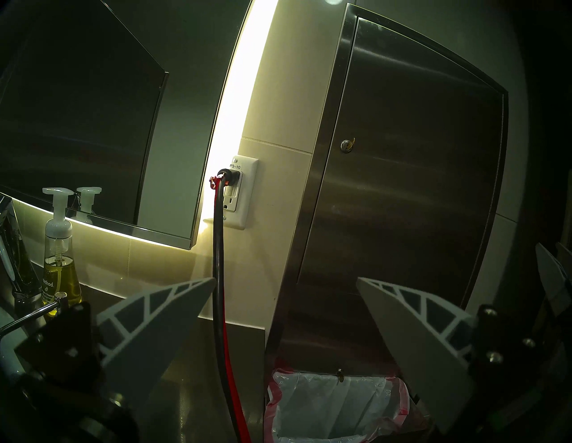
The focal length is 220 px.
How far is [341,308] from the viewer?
0.41 m

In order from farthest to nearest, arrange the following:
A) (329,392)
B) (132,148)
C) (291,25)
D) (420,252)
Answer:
(329,392), (420,252), (291,25), (132,148)

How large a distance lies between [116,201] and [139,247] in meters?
0.10

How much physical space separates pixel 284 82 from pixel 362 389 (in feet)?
2.23

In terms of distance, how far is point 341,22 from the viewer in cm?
33.3

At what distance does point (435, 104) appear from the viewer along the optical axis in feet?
1.19

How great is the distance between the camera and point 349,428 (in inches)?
18.66

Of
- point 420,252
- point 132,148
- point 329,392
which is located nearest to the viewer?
point 132,148

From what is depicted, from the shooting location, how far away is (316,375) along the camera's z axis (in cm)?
46.0

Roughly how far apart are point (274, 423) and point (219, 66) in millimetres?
716

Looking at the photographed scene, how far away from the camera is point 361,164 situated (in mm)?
369

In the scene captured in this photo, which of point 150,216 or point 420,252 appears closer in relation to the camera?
point 150,216

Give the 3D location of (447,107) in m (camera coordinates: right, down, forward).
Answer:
(0.316, -0.225, 0.367)

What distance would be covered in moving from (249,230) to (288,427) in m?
0.52

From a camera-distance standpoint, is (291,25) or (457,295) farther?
(457,295)

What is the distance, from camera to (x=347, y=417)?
47.2 cm

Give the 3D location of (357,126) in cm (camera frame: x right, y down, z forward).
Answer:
(12.3, -16.4, 35.9)

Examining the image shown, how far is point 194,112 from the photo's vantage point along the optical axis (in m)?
0.29

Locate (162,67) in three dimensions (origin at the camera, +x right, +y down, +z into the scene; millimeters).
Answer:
(-181, -229, 277)

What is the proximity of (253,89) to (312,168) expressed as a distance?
0.16 meters

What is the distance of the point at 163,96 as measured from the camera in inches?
11.14

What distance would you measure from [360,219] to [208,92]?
1.035ft
